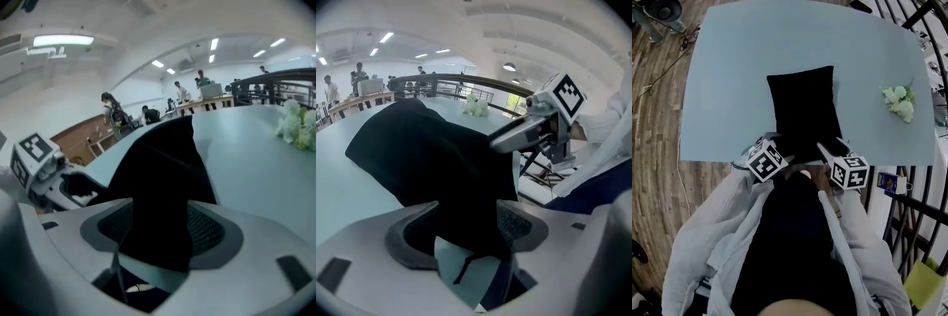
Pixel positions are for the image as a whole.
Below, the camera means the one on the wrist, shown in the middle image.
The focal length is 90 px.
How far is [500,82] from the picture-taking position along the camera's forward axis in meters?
0.664

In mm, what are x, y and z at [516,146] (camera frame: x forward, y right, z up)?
(149, 71, 19)

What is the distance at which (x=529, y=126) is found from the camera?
0.446 ft

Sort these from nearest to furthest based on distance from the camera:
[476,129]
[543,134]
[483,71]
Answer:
1. [543,134]
2. [476,129]
3. [483,71]

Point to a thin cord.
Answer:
(463, 270)

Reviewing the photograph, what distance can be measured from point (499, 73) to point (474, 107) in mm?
6855

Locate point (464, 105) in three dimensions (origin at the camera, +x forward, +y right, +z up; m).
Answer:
(0.441, -0.044, 0.273)

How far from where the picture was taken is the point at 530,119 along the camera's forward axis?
15.5 centimetres

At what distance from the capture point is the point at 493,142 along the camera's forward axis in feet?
0.533

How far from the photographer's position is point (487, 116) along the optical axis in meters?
0.519

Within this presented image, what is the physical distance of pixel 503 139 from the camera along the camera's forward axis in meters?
0.152

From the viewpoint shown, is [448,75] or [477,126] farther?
[448,75]

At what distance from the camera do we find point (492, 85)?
705 millimetres

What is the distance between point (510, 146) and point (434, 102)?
2.051ft

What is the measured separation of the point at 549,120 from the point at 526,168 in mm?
953

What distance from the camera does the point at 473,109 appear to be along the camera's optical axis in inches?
17.33

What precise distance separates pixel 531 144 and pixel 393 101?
7.096ft

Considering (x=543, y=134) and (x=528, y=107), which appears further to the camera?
(x=528, y=107)
